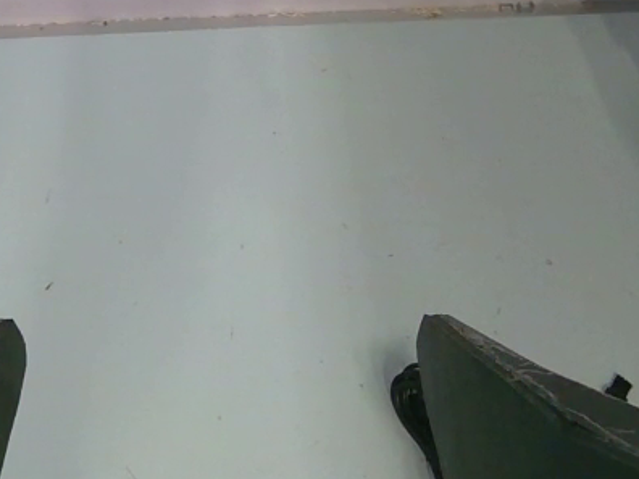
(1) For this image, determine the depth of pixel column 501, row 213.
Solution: 53.0 centimeters.
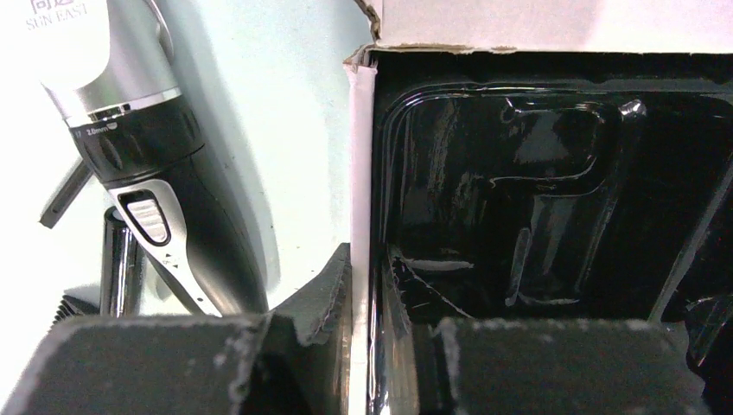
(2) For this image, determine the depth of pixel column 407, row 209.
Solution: 16.8 centimeters.
